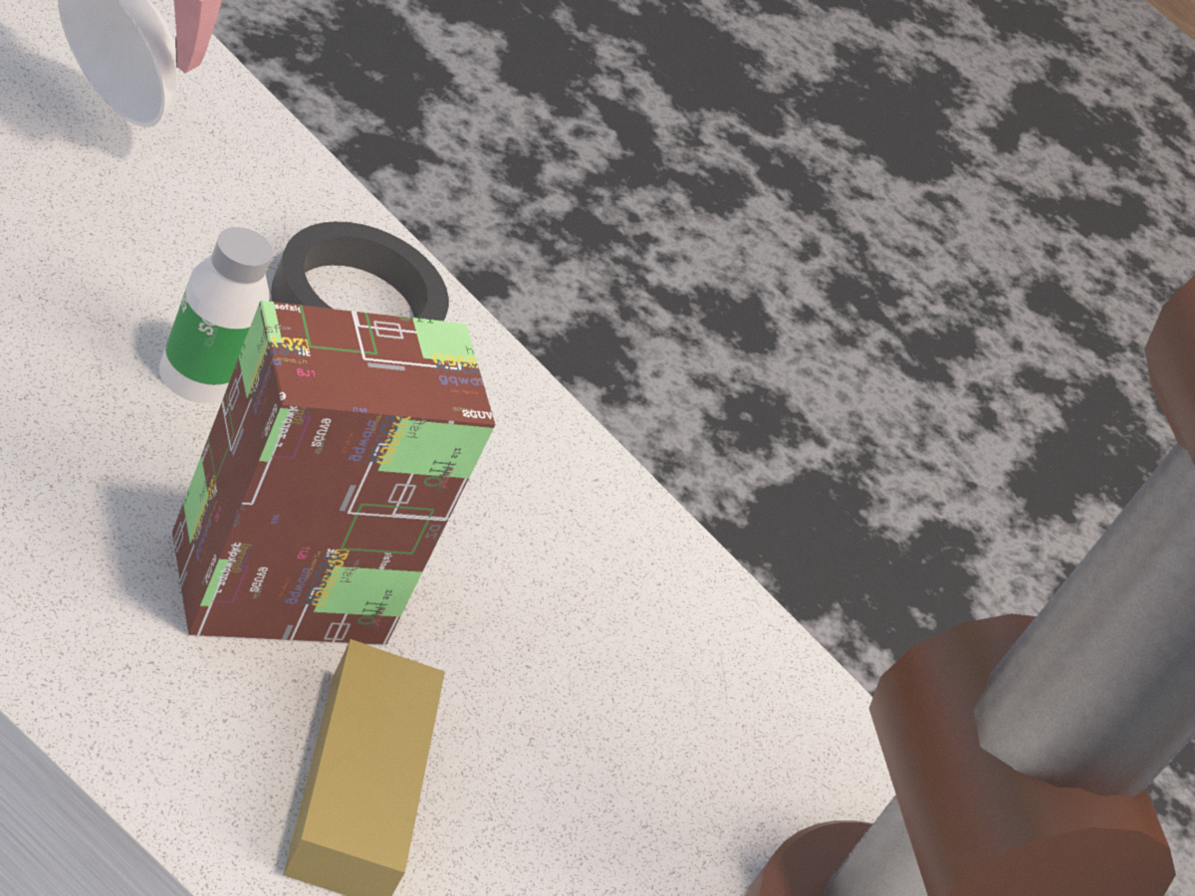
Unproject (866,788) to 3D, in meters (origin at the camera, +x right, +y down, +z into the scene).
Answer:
(0.147, 0.186, 1.259)

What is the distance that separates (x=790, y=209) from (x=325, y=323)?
191.5 centimetres

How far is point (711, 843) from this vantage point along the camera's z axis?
3.901 ft

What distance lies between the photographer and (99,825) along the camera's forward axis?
3.420ft

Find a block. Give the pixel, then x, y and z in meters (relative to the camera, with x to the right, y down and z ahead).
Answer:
(365, 774), at (-0.110, 0.155, 1.097)

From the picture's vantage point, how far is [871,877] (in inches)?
42.99

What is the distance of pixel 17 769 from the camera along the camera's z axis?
1.047 m

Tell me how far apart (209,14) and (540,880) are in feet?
1.671

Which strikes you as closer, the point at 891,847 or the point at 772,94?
the point at 891,847

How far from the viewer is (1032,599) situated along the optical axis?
2591 mm

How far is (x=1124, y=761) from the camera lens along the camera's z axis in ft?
3.234

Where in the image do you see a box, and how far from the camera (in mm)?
(329,474), 1090 mm

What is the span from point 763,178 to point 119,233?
1.726 m

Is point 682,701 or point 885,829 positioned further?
point 682,701

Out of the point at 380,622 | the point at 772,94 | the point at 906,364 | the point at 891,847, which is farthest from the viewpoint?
the point at 772,94

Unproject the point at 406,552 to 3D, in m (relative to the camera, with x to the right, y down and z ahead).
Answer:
(-0.095, 0.052, 1.147)

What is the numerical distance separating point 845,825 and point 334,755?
0.271m

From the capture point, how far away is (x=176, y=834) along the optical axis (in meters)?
1.069

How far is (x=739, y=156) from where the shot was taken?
299.8 centimetres
